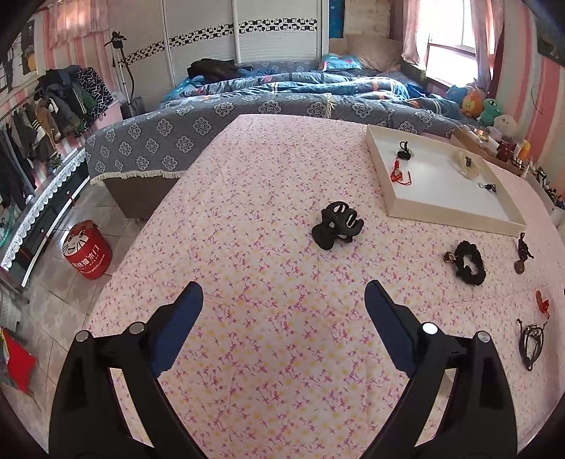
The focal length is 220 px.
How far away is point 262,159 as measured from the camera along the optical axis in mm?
364

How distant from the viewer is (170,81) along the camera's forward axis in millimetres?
2203

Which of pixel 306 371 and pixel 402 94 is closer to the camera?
pixel 306 371

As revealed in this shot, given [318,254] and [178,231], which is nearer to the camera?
[318,254]

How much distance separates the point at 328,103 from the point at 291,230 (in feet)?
2.14

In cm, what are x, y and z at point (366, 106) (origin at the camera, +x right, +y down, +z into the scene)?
(31.6, -44.7, 69.3)

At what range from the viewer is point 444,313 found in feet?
0.57

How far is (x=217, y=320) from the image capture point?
18.5 centimetres

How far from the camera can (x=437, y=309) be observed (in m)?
0.18

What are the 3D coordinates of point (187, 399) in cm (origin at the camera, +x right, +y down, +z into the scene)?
(-8.3, 15.2, 13.1)

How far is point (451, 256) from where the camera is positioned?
207 millimetres

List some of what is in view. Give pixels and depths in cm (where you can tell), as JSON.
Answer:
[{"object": "white tray", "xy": [456, 215], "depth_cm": 23.8}, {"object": "pink floral tablecloth", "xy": [247, 353], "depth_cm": 16.5}, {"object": "black scrunchie", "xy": [469, 262]}]

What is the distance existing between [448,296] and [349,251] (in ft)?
0.45

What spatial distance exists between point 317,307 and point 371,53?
2.66 m

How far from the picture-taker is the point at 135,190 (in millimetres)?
1014

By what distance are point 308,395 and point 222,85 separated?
1.81m

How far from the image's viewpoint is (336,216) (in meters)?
0.23
